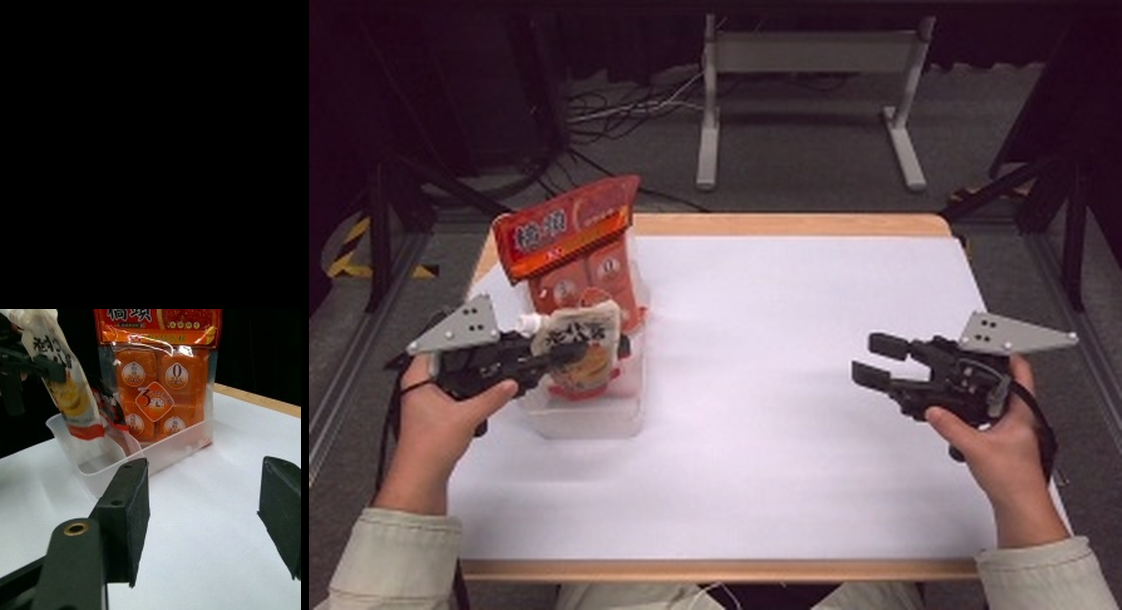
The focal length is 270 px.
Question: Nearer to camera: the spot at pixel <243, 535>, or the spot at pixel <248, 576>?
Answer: spot at pixel <248, 576>

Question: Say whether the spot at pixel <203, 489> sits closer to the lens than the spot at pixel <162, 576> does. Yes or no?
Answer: no

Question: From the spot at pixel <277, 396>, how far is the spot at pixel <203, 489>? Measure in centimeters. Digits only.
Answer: 148.6

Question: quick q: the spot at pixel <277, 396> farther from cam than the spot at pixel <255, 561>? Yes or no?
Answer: yes

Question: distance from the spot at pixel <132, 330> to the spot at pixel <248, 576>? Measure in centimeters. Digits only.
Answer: 36.3

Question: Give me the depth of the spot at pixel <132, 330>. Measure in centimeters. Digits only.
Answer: 41.0

